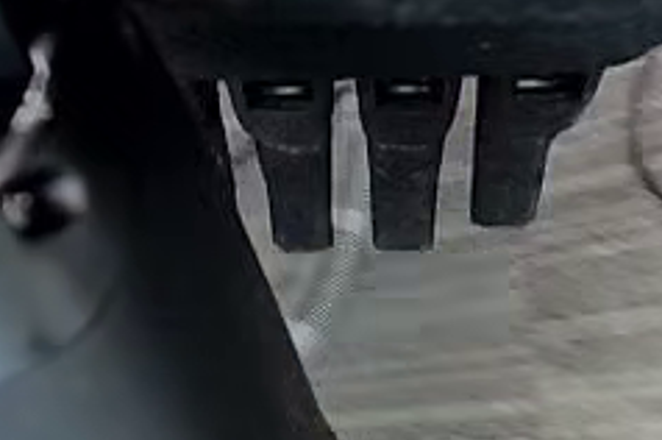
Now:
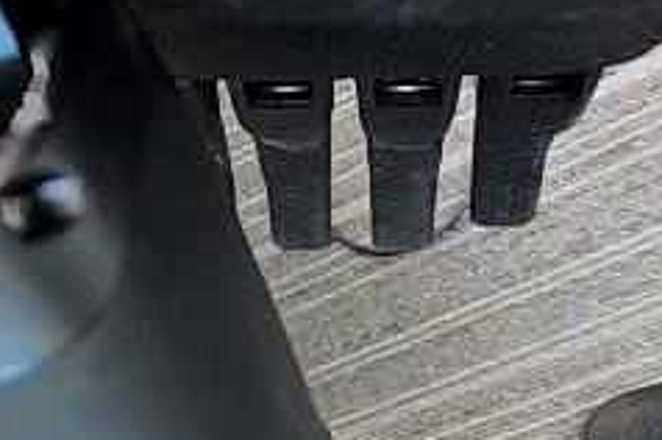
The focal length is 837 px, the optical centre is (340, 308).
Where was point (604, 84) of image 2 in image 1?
out of view
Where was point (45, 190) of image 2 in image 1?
on the gripper
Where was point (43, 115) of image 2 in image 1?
on the gripper
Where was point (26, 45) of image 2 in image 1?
on the gripper
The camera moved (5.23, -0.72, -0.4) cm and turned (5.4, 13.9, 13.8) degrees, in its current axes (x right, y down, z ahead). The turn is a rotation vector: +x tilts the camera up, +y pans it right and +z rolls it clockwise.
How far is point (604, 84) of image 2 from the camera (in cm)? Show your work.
Same point in image 1: out of view, so can't triangulate
Estimated depth ≈ 63.6 cm
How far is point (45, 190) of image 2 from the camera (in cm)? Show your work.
Same point in image 1: it moves with the camera, so can't triangulate
Estimated depth ≈ 4.9 cm
